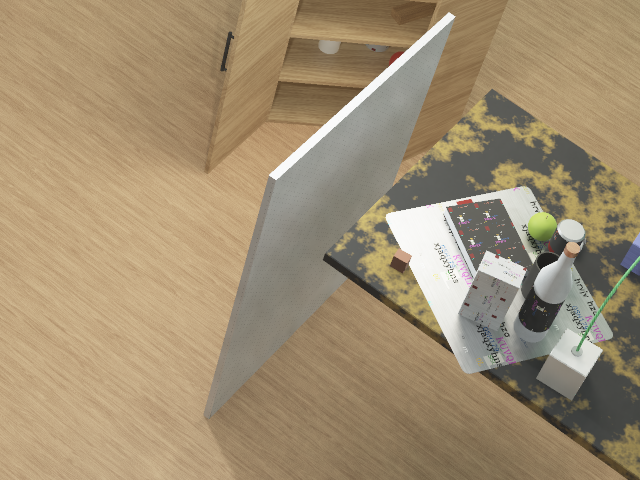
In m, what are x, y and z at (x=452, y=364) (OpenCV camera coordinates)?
(0.379, 0.357, 4.558)

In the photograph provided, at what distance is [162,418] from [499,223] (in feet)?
3.749

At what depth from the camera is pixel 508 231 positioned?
3667 millimetres

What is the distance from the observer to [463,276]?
3594 millimetres

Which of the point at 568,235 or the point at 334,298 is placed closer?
the point at 568,235

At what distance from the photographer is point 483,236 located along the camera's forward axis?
3.642 metres

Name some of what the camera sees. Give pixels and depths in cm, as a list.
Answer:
- book (485, 233): 364.9 cm
- box (492, 291): 342.8 cm

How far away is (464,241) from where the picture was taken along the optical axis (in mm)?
3622

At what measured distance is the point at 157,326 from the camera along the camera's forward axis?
14.549 ft

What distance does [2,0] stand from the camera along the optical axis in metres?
5.069

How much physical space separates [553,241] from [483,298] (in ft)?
0.844

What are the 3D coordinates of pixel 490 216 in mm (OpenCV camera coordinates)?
(395, -54, 3683)

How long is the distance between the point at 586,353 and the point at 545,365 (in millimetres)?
91

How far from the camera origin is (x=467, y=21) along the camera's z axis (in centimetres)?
455.2

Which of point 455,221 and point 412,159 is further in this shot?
point 412,159

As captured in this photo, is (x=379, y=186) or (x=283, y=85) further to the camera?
(x=283, y=85)

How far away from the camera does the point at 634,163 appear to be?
5.192 metres

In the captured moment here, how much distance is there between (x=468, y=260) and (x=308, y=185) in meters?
0.422
